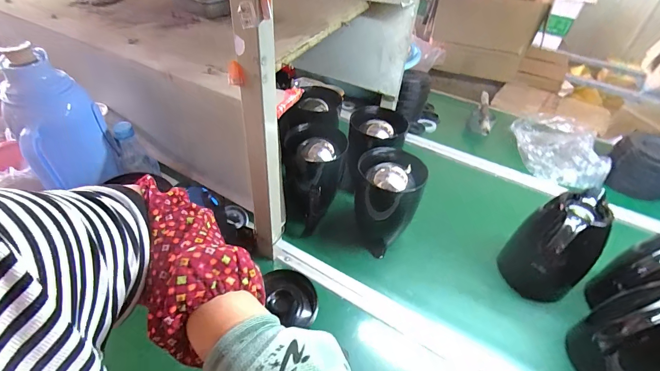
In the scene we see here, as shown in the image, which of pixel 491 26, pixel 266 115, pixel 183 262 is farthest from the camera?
pixel 491 26

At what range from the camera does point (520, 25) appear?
1506mm

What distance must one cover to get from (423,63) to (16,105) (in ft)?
4.784

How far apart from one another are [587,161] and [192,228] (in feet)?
3.299

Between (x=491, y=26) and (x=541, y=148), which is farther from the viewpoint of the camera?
(x=491, y=26)

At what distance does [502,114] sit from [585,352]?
0.765 m

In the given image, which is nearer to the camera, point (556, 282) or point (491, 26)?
point (556, 282)

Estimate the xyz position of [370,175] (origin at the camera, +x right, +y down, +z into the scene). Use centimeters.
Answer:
(7.7, -2.0, 66.3)

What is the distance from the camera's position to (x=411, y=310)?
658mm

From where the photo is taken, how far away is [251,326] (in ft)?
0.888

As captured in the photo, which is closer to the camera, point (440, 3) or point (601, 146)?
point (601, 146)

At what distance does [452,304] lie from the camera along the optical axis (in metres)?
0.667

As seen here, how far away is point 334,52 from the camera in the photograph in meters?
1.002

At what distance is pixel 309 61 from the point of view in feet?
3.376

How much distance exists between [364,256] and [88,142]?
22.16 inches

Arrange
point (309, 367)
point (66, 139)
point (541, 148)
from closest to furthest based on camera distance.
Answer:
point (309, 367) → point (66, 139) → point (541, 148)

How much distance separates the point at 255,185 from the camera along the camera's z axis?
0.642 metres

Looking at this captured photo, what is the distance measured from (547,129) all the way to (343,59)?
67.0 cm

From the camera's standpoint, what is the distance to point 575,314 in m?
0.673

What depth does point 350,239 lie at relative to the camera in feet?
2.429

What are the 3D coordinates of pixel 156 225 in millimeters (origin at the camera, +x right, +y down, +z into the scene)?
(-167, 39, 321)

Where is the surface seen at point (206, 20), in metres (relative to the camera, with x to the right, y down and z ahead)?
(-0.268, -0.357, 0.713)

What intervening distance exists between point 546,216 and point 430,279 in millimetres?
236
